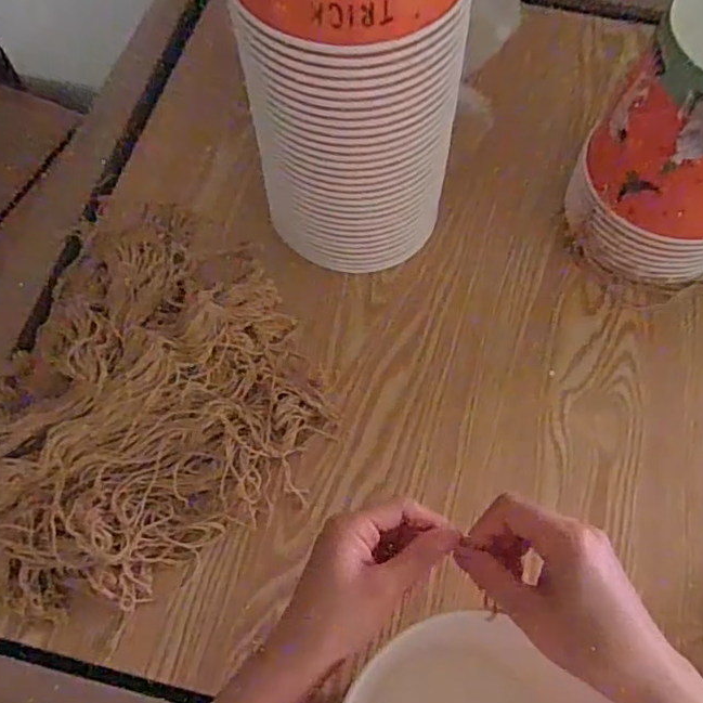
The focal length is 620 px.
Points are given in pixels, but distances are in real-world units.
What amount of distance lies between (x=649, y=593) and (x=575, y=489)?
0.10 meters

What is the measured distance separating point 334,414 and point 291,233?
179 mm

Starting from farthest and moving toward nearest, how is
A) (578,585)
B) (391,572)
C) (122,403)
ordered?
(122,403) → (391,572) → (578,585)

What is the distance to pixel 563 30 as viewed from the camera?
0.74m

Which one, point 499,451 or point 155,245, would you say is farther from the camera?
point 155,245

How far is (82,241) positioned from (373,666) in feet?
1.57

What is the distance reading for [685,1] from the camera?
0.48m

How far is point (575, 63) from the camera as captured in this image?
0.75 m

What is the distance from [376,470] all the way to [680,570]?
0.826 ft

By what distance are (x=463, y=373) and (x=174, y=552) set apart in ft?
0.94

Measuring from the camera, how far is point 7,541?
0.45 metres

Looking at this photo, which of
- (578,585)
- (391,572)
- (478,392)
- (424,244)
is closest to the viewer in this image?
(578,585)

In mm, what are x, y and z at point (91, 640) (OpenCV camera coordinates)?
(-199, 222, 452)

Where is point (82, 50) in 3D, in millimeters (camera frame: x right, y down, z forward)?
(-374, -408, 942)

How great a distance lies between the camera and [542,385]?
54.9 cm

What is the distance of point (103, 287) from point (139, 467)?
173 mm

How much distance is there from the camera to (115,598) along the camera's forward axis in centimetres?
45.1

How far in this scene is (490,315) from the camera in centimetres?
58.0

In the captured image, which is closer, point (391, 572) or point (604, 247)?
point (391, 572)

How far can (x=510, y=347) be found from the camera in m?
0.57

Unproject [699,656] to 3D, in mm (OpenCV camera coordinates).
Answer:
(259, 229, 435)

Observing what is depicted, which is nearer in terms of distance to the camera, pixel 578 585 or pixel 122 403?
pixel 578 585

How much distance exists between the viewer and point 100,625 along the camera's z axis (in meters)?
0.45
